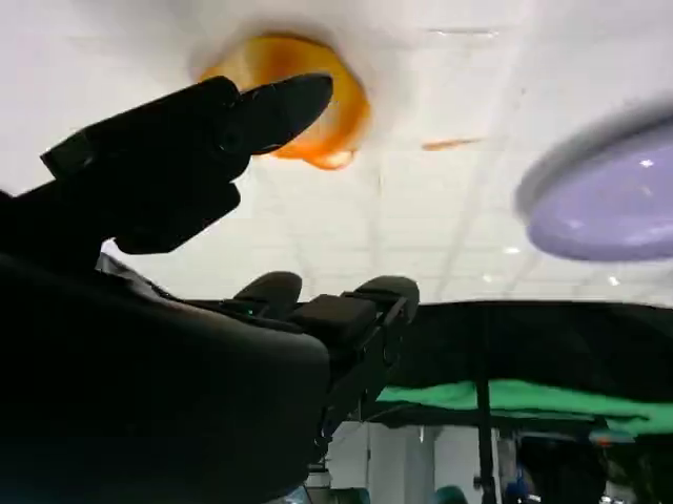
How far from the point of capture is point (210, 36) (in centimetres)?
22.5

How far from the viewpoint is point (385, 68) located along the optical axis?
0.238 m

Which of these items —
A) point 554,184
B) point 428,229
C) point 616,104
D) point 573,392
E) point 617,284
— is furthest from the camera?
point 573,392

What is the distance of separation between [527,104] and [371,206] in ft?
0.536

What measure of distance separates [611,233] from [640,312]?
668mm

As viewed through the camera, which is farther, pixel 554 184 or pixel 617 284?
pixel 617 284

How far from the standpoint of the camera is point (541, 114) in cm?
26.1

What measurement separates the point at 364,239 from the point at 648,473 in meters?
3.777

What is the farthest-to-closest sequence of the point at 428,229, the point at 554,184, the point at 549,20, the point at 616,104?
the point at 428,229
the point at 554,184
the point at 616,104
the point at 549,20

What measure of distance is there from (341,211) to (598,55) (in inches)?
9.28

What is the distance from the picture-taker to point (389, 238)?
446mm

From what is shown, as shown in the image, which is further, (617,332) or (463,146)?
(617,332)

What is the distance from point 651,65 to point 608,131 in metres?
0.053

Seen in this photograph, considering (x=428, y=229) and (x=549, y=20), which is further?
(x=428, y=229)

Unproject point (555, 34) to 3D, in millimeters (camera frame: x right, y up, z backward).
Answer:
(111, 113, -207)

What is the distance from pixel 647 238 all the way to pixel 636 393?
593 mm

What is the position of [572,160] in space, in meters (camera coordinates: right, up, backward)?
(0.173, 0.071, -0.299)

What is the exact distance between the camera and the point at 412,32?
214 millimetres

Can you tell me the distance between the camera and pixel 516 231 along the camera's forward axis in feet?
1.351

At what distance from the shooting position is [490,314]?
3.039 feet

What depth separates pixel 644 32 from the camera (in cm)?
20.3

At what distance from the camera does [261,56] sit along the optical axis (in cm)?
22.7

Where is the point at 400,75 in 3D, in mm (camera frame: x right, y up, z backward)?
(37, 107, -241)
